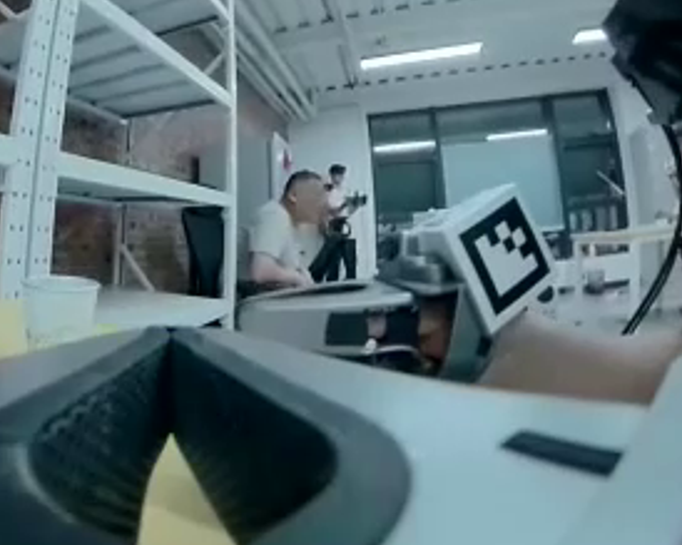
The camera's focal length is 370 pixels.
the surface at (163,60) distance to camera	0.878 m
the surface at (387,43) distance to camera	3.645 m
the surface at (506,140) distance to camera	4.899 m
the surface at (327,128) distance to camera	4.998 m
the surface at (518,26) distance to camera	3.578 m
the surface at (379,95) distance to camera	4.869 m
